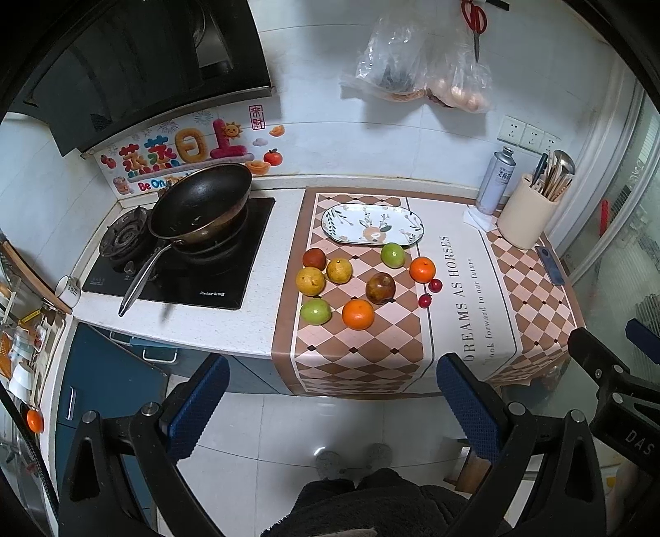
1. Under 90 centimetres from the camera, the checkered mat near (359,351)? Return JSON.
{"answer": true}
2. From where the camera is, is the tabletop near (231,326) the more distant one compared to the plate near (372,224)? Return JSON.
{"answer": false}
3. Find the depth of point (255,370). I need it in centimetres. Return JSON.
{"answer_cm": 63.9}
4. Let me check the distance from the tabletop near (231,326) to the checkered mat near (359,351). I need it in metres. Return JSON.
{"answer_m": 0.285}
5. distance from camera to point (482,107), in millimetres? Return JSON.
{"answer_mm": 443}
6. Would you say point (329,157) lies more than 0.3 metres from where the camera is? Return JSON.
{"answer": true}
